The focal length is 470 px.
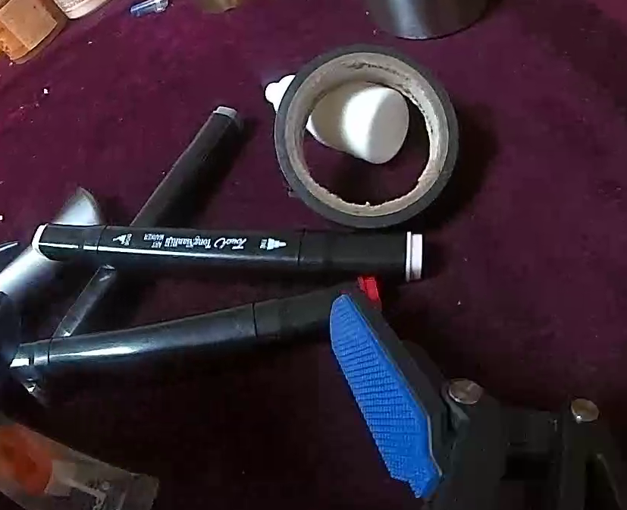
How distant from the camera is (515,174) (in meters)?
0.147

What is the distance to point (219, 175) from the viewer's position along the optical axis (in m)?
0.195

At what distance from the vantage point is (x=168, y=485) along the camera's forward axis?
0.133 metres

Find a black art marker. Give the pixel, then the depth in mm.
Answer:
(226,243), 147 mm

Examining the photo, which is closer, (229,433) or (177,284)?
(229,433)

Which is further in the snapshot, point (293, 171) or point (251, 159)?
point (251, 159)

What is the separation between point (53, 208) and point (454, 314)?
0.213m

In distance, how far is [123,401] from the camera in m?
0.154

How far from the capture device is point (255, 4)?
26.0 cm

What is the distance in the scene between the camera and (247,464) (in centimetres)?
13.0

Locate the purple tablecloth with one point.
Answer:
(614, 203)

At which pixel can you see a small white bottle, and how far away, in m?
(356,118), 0.151 m

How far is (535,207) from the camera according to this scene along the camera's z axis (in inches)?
5.45

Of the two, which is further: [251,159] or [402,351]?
[251,159]

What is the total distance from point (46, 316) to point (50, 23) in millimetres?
352

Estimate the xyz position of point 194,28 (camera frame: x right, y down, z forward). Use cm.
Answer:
(-7.3, -14.7, 27.2)

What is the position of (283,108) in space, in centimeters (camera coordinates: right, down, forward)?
(-0.9, -4.6, 14.4)

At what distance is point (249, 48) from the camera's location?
23.6 cm

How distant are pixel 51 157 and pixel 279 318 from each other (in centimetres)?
21.2

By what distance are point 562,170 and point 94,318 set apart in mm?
177
